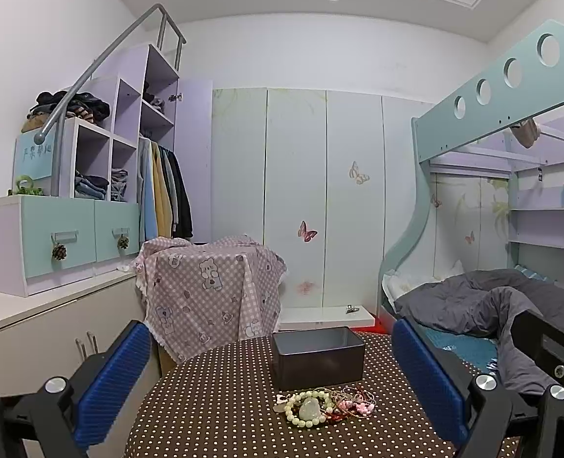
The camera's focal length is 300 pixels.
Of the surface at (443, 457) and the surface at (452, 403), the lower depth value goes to the surface at (452, 403).
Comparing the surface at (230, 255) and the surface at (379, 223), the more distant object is the surface at (379, 223).
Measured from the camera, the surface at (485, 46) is 182.0 centimetres away.
